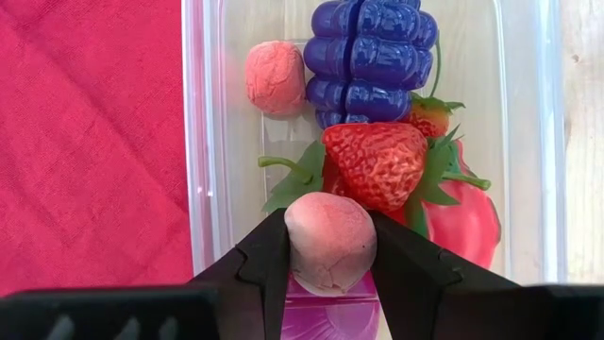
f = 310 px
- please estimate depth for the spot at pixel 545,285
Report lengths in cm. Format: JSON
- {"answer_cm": 3.6}
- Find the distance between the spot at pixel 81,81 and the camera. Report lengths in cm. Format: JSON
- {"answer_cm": 13.2}
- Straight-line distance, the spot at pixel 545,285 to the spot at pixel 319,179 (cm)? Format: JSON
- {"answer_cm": 7.4}
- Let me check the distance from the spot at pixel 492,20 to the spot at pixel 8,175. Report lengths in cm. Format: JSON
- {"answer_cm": 23.7}
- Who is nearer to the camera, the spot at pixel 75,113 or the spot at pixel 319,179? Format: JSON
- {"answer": "spot at pixel 319,179"}
